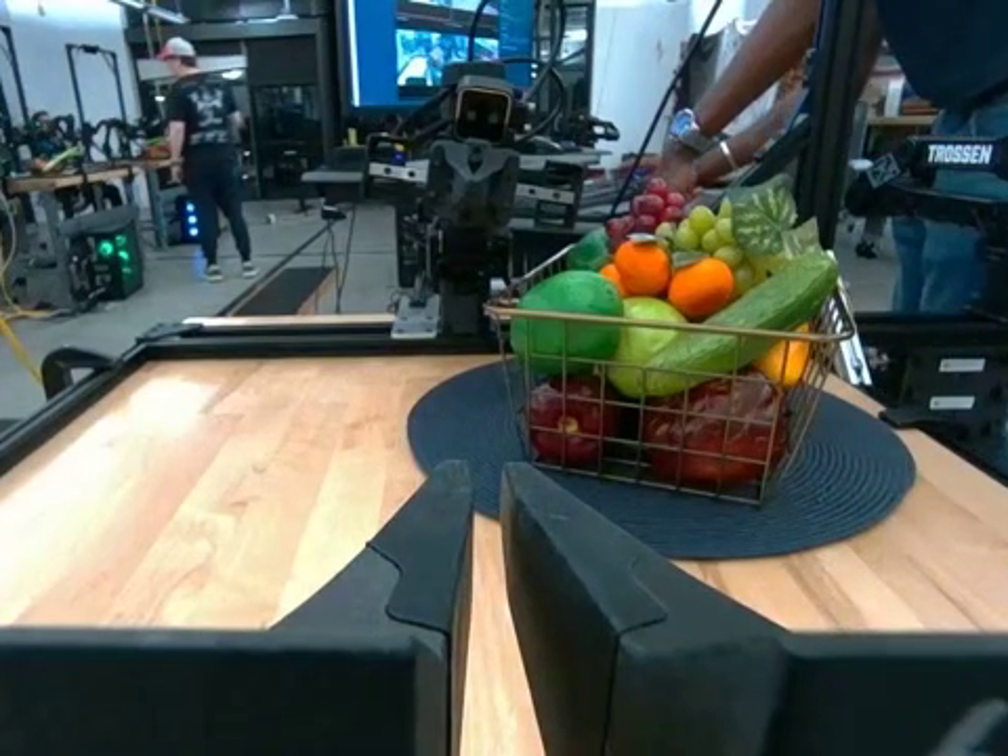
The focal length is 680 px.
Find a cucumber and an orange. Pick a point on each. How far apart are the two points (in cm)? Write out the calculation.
Cucumber: pixel (782, 303), depth ~ 42.9 cm
Orange: pixel (641, 263), depth ~ 47.8 cm
Gap across the image ~ 8.1 cm
Depth gap = 47.8 - 42.9 = 4.9 cm
Total distance = sqrt(gap across the image**2 + depth gap**2) = sqrt(8.1**2 + 4.9**2) = 9.5 cm
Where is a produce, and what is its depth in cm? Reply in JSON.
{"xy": [557, 345], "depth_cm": 43.8}
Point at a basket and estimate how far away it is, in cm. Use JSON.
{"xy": [706, 442], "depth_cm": 43.5}
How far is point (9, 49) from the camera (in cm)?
441.8
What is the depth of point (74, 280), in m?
4.627
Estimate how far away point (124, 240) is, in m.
4.837
